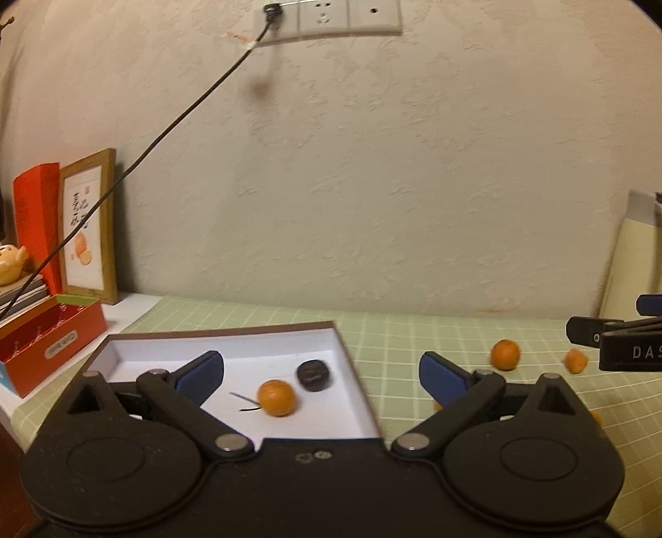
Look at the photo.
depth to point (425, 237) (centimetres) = 49.4
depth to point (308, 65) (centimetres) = 43.0
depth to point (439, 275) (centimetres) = 51.0
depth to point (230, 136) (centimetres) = 49.7
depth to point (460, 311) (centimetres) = 52.1
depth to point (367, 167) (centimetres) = 47.5
